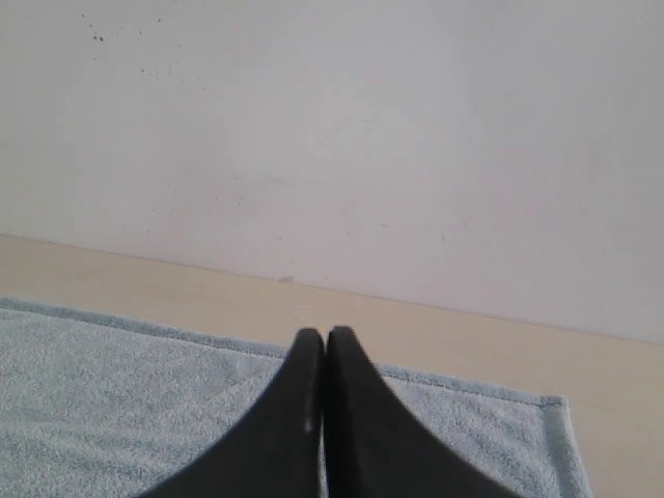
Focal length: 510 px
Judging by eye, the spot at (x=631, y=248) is 0.614 m from the camera.
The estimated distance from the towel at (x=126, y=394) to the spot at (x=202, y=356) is 0.088 m.
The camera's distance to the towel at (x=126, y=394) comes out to 0.473 m.
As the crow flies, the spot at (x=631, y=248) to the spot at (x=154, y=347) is 0.560 m.
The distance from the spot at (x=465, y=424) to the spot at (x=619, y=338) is 0.305 m.
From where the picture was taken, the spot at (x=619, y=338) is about 0.648 m away.
